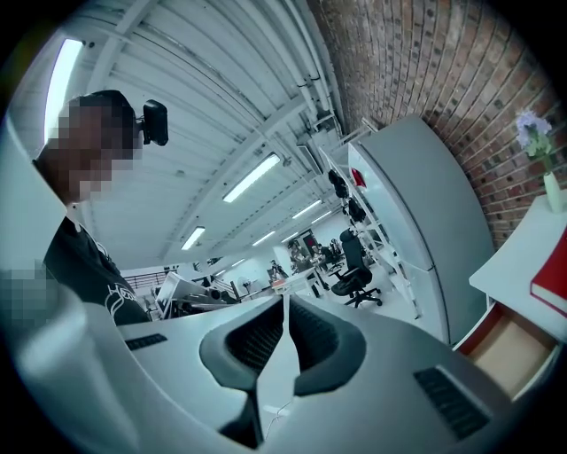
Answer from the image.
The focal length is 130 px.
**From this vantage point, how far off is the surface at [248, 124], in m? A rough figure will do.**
1.6m

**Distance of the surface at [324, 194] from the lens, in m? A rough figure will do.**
4.0m

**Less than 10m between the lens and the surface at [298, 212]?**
Yes

